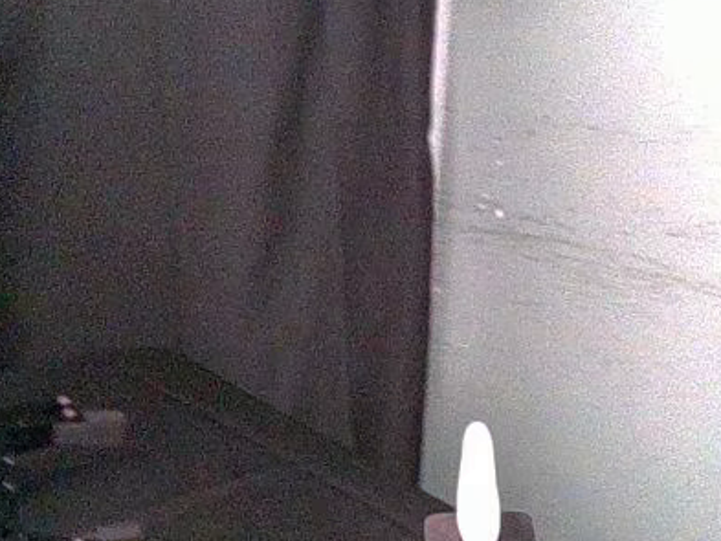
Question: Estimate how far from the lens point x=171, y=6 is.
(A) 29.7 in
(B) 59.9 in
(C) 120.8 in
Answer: A

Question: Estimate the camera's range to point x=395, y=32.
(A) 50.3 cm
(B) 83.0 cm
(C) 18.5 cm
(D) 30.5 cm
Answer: B

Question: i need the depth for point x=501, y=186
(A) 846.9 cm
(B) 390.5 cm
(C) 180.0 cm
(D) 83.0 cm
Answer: D

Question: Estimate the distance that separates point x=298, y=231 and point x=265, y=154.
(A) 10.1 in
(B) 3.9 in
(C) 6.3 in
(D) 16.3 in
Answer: B

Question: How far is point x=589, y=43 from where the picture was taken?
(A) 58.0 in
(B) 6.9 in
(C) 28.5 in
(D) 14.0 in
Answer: C

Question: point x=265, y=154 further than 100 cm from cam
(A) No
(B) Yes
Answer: A

